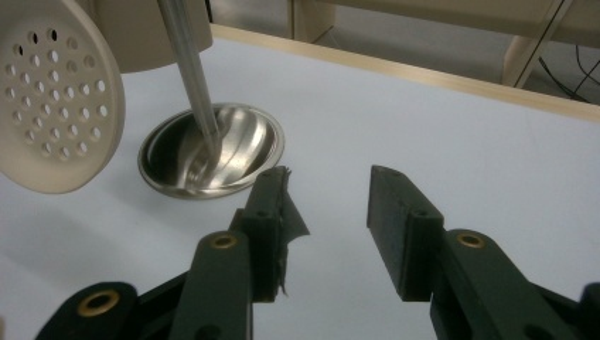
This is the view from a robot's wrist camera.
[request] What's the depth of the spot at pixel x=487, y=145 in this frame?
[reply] The spot at pixel x=487, y=145 sits about 32.1 cm away.
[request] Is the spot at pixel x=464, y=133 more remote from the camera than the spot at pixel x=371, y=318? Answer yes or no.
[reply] Yes
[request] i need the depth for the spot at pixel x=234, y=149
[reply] The depth is 31.3 cm.
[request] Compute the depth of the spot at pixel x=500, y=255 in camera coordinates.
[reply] About 6.4 cm from the camera.
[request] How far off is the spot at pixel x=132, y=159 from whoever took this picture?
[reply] It's about 31.5 cm away.
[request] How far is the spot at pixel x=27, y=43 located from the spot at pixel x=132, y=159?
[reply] It comes to 16.6 cm.
